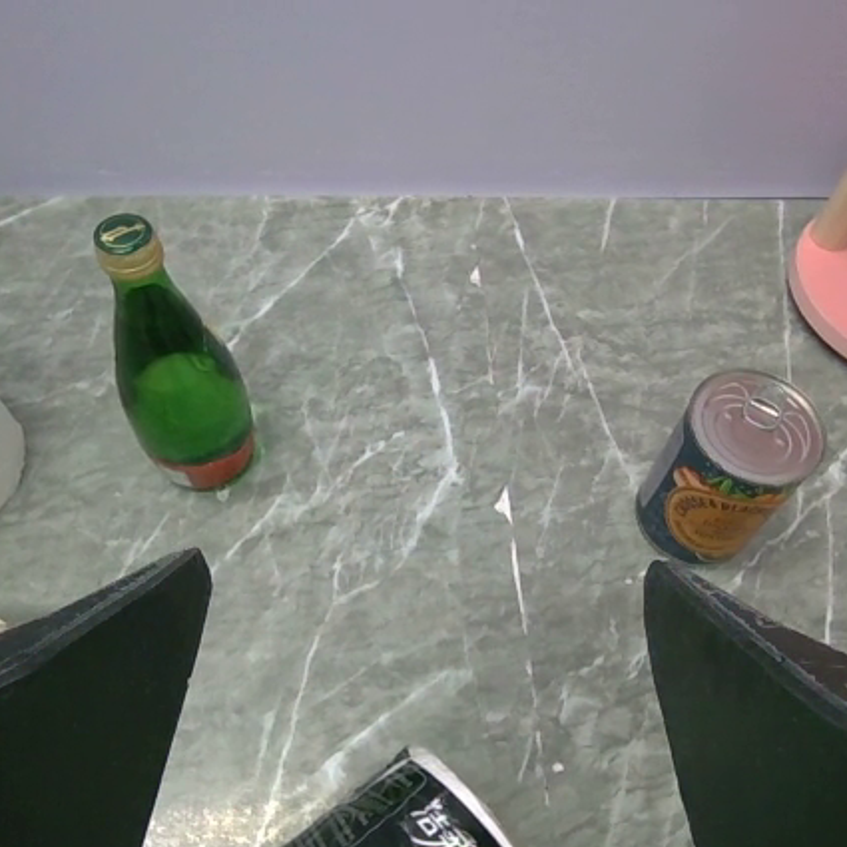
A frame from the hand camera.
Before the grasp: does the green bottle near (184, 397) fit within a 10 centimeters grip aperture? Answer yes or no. Yes.
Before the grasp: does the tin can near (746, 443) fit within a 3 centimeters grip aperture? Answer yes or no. No.
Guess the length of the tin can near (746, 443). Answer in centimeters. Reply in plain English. In the real world, the longest dimension of the tin can near (746, 443) is about 12 centimeters.
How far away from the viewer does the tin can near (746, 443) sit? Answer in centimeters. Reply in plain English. Seen from the camera, the tin can near (746, 443) lies at a depth of 41 centimeters.
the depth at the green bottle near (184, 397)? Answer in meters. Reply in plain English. Relative to the camera, the green bottle near (184, 397) sits at a depth of 0.41 meters.
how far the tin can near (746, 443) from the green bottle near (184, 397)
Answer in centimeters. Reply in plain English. The 3D distance between the tin can near (746, 443) and the green bottle near (184, 397) comes to 30 centimeters.
